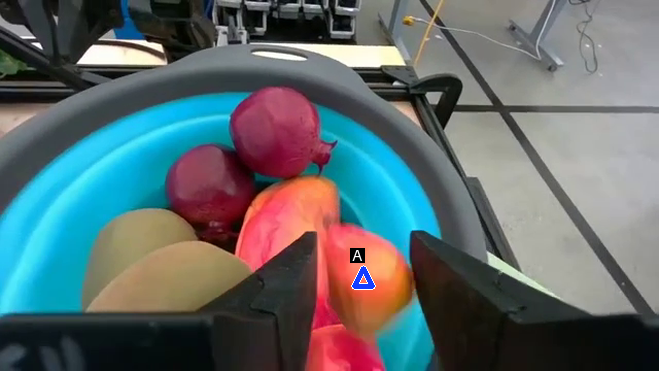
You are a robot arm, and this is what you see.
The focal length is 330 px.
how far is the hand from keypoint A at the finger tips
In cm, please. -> 1.8 centimetres.
